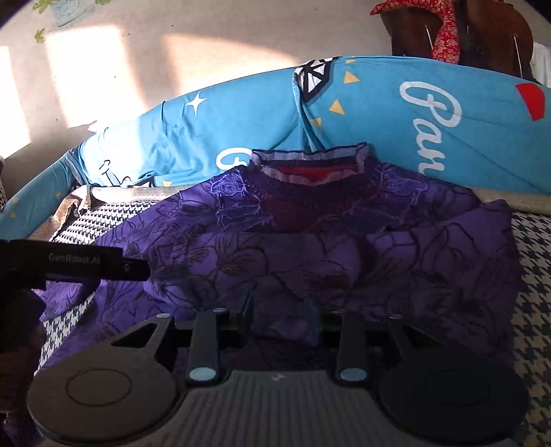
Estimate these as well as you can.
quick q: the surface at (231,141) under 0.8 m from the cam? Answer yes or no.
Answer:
yes
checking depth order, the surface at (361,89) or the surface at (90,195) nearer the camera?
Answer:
surface at (361,89)
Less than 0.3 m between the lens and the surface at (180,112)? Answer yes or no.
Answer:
no
